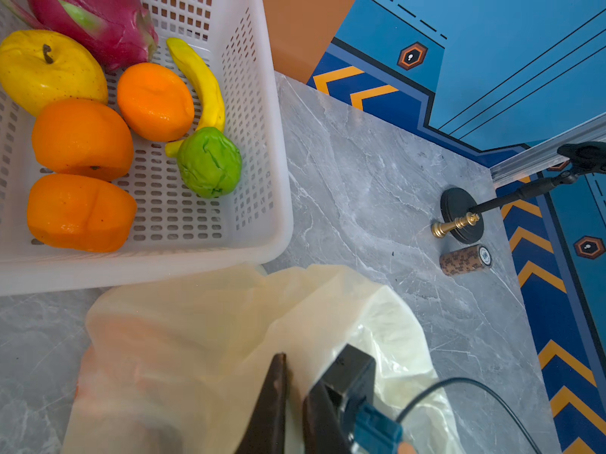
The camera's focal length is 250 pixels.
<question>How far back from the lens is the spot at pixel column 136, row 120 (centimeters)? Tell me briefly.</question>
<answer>That's 25.5 centimeters.</answer>
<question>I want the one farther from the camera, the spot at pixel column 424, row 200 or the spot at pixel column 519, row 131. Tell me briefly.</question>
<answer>I think the spot at pixel column 519, row 131.</answer>
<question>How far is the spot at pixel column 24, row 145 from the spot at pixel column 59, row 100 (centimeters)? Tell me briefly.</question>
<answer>6.8 centimeters</answer>
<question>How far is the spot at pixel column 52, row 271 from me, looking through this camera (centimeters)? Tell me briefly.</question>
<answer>I'd estimate 15.2 centimeters.</answer>
